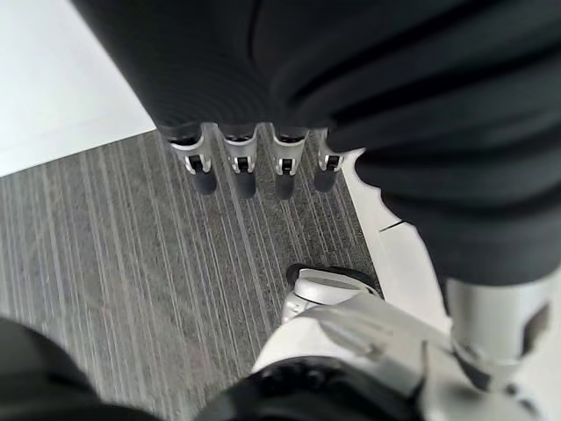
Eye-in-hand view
I need to know if point [398, 378] is closer than 7 cm to the camera. Answer yes or no.

no

I need to know which is nearer the camera, point [54, 164] or point [384, 290].

point [384, 290]

depth from camera for point [150, 374]

62.6 cm

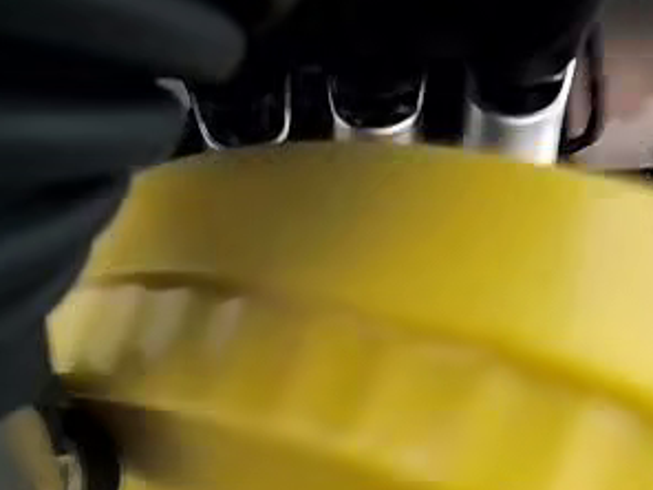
I need to know if point [360, 310] is closer than 13 cm to the camera. Answer yes or no.

yes

depth from camera for point [574, 285]

6.9 cm

